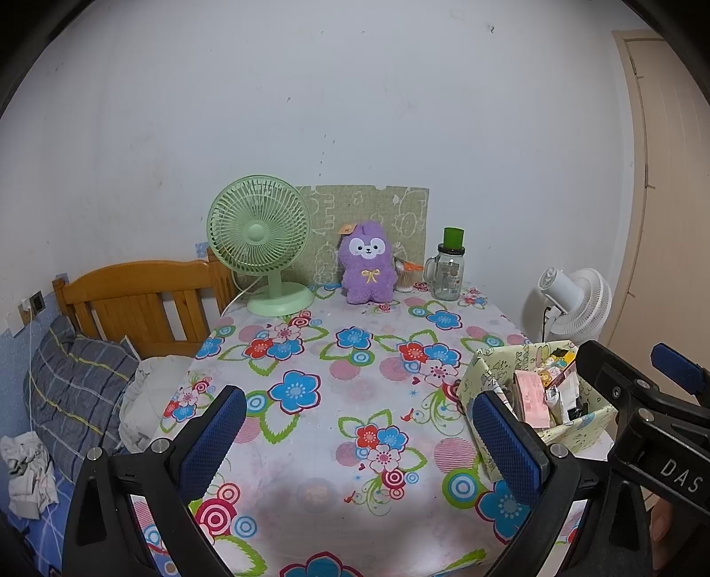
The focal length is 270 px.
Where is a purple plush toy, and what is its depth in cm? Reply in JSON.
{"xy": [366, 251], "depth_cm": 67.3}
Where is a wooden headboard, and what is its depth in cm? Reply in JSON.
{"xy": [124, 293], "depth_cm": 69.3}
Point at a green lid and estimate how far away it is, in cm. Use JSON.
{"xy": [452, 235], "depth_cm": 63.8}
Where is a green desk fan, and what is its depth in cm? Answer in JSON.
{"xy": [257, 219], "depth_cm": 48.0}
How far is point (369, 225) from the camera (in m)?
0.714
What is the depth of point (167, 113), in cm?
49.2
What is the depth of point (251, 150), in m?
0.603
